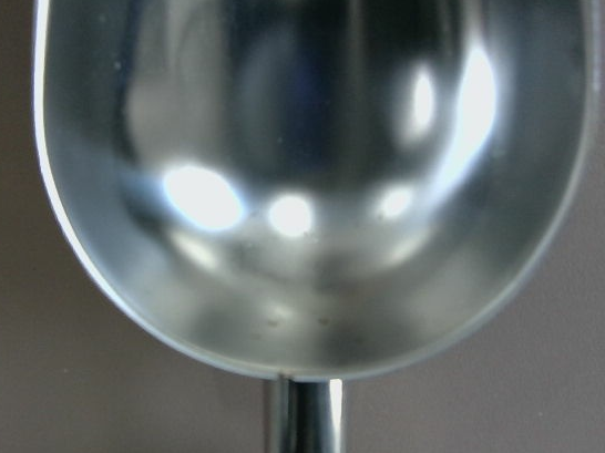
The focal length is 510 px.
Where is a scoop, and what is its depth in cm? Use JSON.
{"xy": [313, 162], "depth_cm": 12.0}
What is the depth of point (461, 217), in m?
0.112
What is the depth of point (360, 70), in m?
0.117
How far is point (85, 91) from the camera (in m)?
0.110
